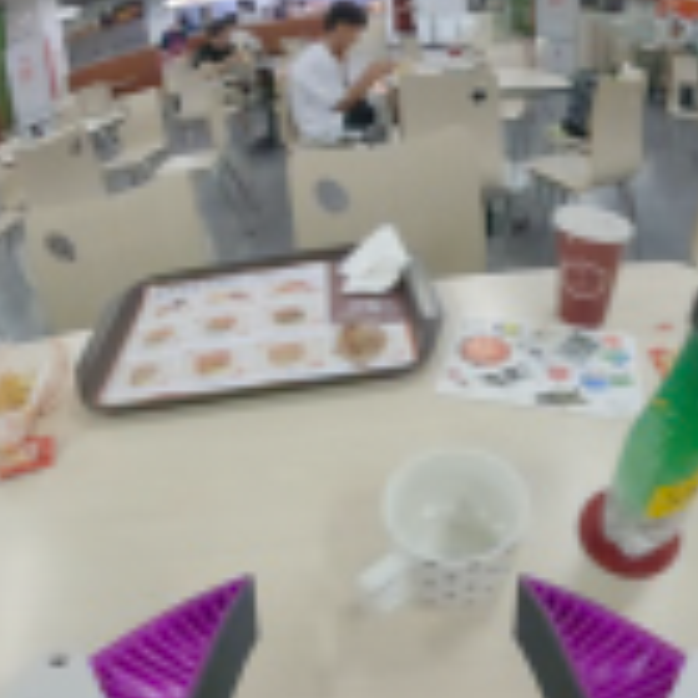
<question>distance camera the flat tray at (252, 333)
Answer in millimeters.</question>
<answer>~637 mm</answer>
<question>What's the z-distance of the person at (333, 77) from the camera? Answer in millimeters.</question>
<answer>~2324 mm</answer>
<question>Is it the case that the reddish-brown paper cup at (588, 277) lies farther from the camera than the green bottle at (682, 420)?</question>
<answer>yes</answer>
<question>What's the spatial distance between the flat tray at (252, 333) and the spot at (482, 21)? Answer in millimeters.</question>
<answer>~6960 mm</answer>
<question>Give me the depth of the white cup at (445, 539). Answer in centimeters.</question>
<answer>~37.8 cm</answer>
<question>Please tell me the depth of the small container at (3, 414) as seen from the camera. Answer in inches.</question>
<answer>~20.1 in</answer>
